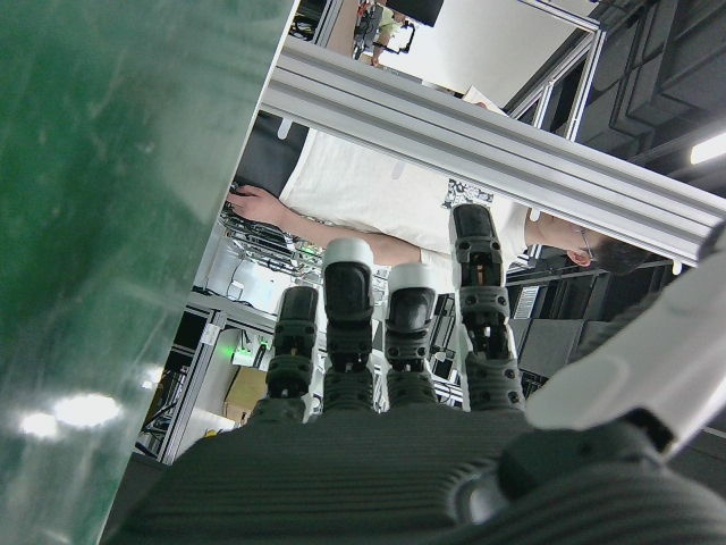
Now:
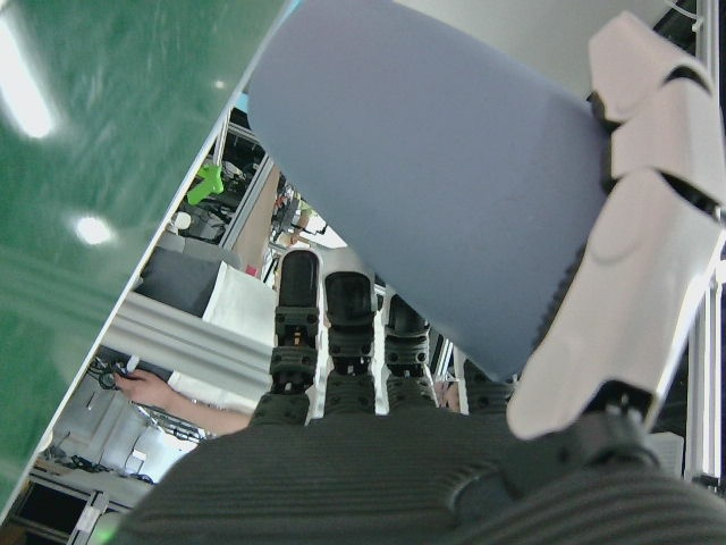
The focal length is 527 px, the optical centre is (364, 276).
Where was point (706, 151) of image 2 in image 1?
out of view
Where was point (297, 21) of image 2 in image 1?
out of view
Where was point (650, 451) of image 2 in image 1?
on the gripper
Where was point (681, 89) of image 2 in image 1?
out of view
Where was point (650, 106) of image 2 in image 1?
out of view
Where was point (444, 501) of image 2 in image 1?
on the gripper
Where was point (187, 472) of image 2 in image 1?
on the gripper
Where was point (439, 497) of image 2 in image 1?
on the gripper
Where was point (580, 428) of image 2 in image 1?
on the gripper
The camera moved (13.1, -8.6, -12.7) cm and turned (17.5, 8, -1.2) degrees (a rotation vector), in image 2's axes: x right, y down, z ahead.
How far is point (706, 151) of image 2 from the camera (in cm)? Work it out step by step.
Match in image 1: out of view, so can't triangulate
Depth by eye ≈ 7.8 cm
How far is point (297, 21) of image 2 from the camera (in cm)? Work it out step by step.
Match in image 1: out of view, so can't triangulate
Depth by eye ≈ 13.8 cm
